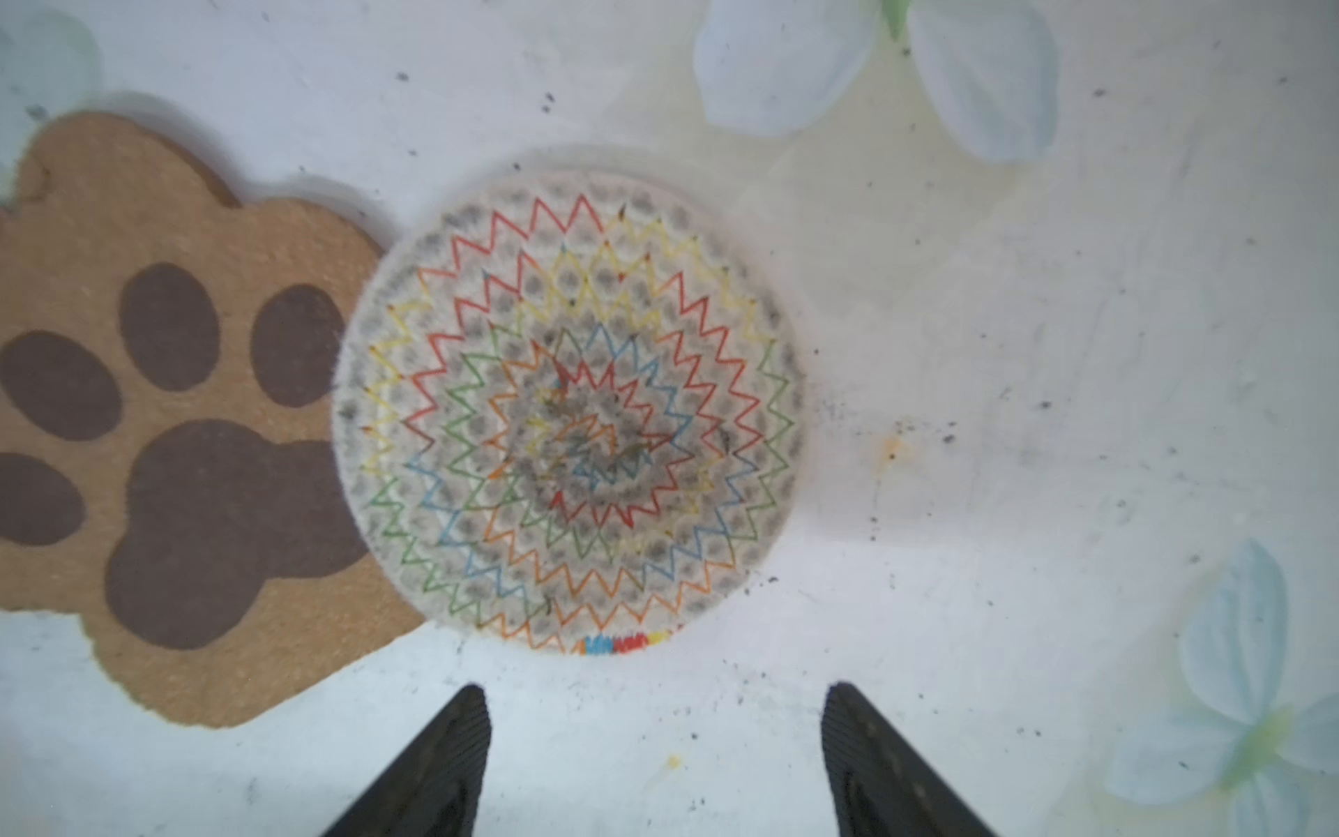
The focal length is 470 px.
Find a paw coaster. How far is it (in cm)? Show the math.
Pixel: (178, 530)
Edges: (210, 174), (210, 725)
Span in the image = 725 − 174 = 551 px
True span ≈ 12.0 cm
Distance = focal length × true span ÷ span in the image = 470 × 12.0 ÷ 551 = 10.2 cm
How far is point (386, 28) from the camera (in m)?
0.099
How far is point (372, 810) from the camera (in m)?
0.064
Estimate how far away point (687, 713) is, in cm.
13.1
